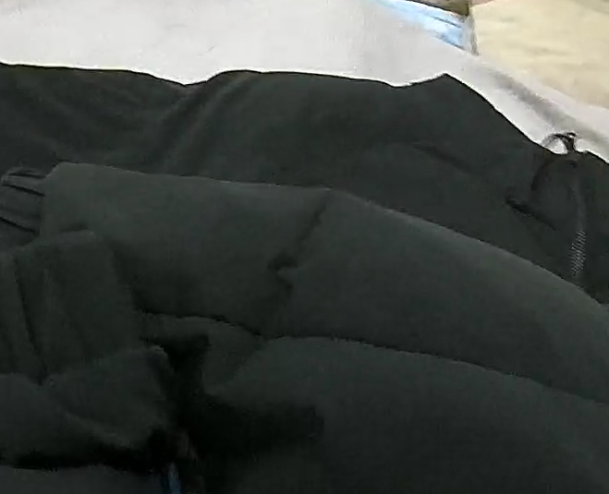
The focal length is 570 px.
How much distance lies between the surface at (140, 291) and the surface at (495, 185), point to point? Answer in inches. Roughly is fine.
~9 inches.
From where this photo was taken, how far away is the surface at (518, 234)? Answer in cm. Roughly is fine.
~28 centimeters.
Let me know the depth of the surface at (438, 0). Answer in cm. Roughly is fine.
~86 centimeters.
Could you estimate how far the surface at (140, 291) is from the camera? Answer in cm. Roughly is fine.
~11 centimeters.
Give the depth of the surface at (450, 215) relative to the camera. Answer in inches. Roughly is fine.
~11 inches.
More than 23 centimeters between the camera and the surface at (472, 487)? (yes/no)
No.
